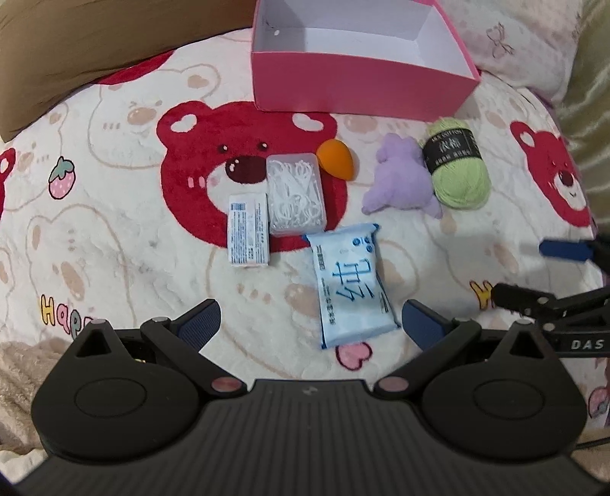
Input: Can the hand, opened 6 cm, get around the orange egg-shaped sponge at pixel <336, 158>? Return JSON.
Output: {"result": true}
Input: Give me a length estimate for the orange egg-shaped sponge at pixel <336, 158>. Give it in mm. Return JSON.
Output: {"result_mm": 57}
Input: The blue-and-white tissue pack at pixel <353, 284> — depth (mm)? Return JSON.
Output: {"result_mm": 277}
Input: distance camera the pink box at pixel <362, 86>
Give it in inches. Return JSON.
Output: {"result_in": 11.6}
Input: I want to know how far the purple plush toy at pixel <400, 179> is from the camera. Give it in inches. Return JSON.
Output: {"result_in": 11.9}
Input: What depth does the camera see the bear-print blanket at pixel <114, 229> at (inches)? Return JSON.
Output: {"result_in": 11.4}
